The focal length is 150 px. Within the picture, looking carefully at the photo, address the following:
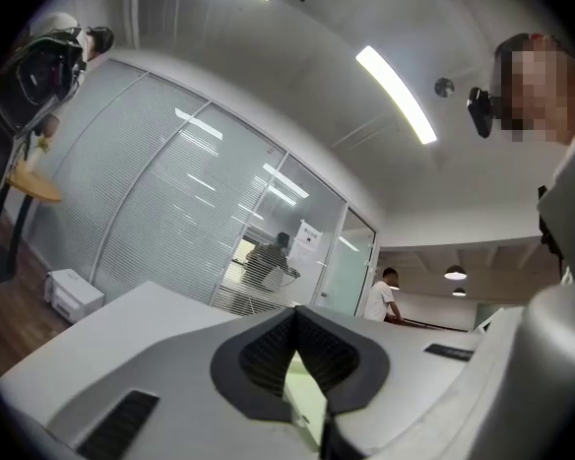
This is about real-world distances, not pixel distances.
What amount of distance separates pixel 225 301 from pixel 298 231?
1.01 m

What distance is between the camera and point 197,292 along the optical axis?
1098mm

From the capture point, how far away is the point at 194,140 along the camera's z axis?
117.2 centimetres

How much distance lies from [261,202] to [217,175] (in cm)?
48.9

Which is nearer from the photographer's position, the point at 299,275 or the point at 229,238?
the point at 229,238

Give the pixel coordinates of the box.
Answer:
(303,381)

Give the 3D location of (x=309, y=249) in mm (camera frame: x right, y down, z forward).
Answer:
(252, 224, 1665)

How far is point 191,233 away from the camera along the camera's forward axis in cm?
112.3

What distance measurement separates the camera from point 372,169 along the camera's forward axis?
2.45m

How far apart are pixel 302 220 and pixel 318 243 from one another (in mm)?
346

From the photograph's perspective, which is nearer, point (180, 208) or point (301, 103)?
point (180, 208)

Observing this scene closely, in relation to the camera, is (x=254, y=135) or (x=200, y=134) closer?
(x=200, y=134)

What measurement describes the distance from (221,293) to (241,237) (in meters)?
0.53

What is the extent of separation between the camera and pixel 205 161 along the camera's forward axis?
121.7 centimetres

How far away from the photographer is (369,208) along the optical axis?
2276 mm

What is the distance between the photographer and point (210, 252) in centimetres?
118.5

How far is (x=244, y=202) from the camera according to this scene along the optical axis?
1.36m

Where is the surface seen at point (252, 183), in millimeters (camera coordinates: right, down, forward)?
(-344, -459, 1419)
